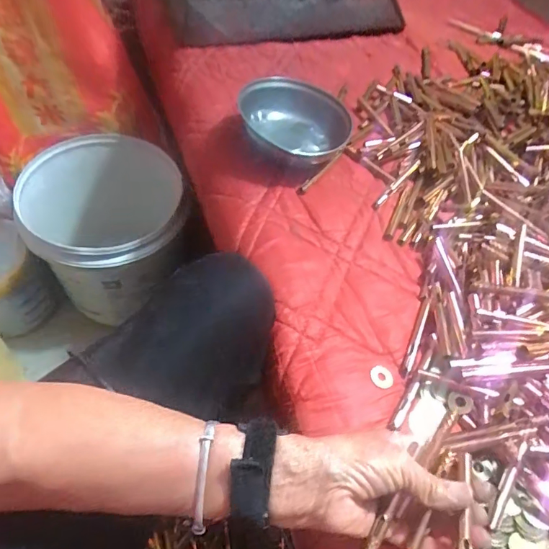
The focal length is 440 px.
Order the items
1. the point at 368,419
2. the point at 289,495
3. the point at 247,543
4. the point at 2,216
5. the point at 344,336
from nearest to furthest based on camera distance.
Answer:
the point at 289,495 < the point at 368,419 < the point at 344,336 < the point at 247,543 < the point at 2,216

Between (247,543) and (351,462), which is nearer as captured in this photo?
(351,462)

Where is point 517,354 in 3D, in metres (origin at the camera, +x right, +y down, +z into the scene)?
(0.214, 0.070, 0.390)

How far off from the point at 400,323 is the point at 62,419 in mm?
310

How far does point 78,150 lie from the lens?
0.808m

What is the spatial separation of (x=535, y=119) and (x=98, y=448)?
2.249 ft

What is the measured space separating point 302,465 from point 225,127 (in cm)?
44.5

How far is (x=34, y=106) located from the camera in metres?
0.771

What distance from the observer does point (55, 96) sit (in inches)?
30.36

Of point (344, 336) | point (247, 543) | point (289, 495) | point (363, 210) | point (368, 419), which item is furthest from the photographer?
point (247, 543)

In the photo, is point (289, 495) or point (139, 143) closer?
point (289, 495)

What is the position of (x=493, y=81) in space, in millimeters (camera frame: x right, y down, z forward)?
(343, -302, 695)

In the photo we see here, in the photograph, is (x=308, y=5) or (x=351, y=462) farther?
(x=308, y=5)

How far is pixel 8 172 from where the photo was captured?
0.779 meters

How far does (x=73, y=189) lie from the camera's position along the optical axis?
0.861 meters

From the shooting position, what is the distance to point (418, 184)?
0.545 metres

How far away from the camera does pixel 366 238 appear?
1.651 feet

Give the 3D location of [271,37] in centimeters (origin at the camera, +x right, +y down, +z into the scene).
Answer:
(-0.4, -39.1, 73.2)

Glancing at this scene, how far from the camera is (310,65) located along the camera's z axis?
70.8cm

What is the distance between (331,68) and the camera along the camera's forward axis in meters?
0.692

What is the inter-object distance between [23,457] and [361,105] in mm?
570

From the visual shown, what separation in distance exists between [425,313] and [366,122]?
0.981ft

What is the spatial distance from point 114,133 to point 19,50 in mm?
186
